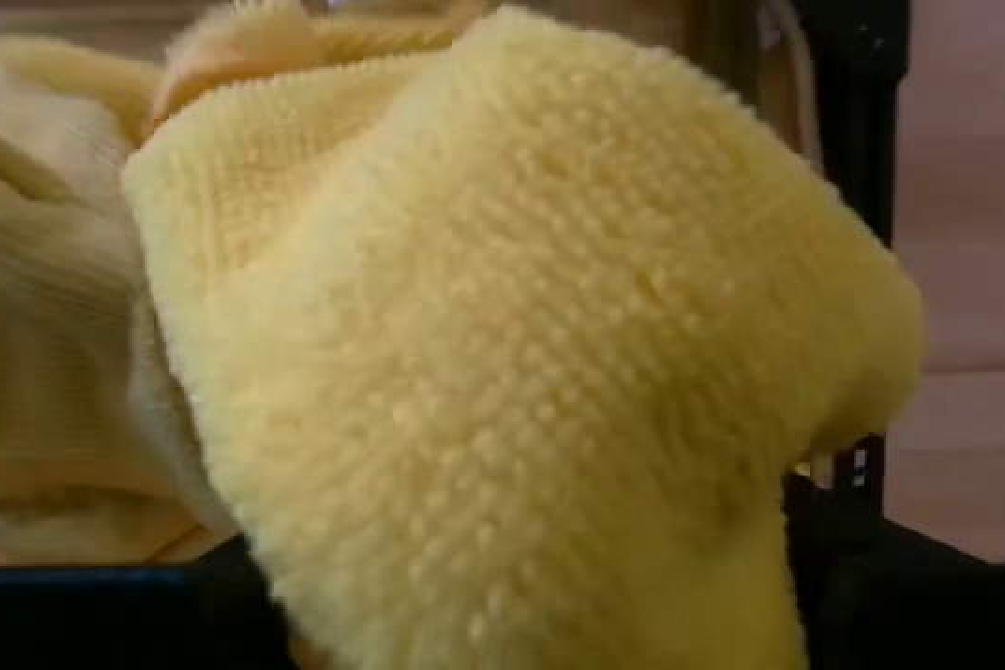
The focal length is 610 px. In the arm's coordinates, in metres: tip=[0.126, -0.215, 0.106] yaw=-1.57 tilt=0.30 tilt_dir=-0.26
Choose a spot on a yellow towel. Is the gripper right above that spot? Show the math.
Yellow towel: at (533, 306)
Where the gripper would land: (493, 363)
Gap right in the picture ≈ -0.010 m (measured parallel to the ground, though from here the point appears right of the landing spot)
Gap up in the picture ≈ 0.025 m
Picture right, in the arm's axes = (cos(yaw), sin(yaw)) = (cos(-1.57), sin(-1.57)) = (0.001, -1.000)
Picture up, in the arm's axes = (-sin(yaw), cos(yaw)) = (1.000, 0.001)
Move = gap right × picture right + gap up × picture up = -0.010 × (0.001, -1.000) + 0.025 × (1.000, 0.001) = (0.025, 0.010) m
Goal = tip + move = (0.126, -0.215) + (0.025, 0.010) = (0.151, -0.205) m
Length of the move = √(0.025² + 0.010²) = 0.027 m
Lined up (within 0.02 m)? 0.027 ≥ 0.02, so no
